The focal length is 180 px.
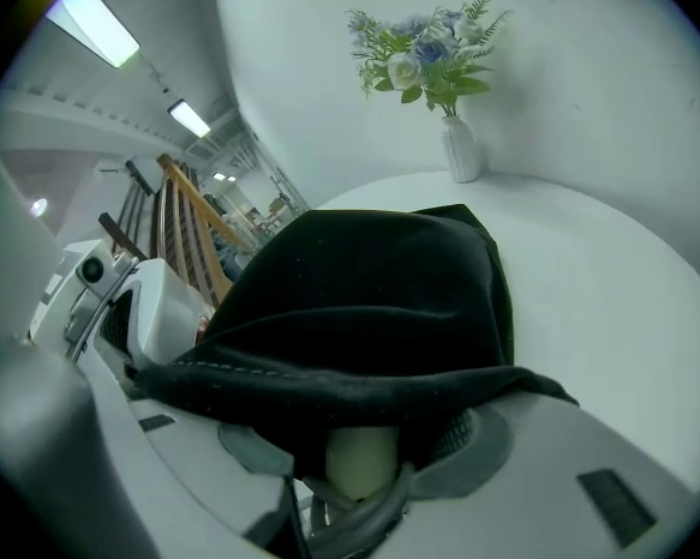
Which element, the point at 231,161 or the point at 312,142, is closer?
the point at 312,142

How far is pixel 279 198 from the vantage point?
4.257m

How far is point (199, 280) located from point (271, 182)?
151.66 inches

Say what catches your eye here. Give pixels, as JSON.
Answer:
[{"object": "pale hair dryer", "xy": [357, 454]}, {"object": "dark cord", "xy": [359, 530]}]

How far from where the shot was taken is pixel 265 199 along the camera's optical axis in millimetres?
4232

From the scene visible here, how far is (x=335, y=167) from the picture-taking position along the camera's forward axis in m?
0.938

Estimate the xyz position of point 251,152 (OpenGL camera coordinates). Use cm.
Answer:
(-236.7, 298.4, -352.1)

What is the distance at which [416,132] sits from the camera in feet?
1.185

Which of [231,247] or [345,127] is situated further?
[231,247]

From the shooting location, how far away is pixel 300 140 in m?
1.061

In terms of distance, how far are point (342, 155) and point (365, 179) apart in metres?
0.171

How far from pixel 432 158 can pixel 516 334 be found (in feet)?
1.461

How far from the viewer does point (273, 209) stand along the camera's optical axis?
431.2 cm

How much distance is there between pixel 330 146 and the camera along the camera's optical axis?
796mm

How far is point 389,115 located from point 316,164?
930 millimetres

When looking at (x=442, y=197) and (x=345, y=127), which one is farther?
(x=345, y=127)

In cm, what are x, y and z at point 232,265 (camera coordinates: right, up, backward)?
(-136.9, 15.8, -192.2)

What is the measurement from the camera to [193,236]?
5.252ft
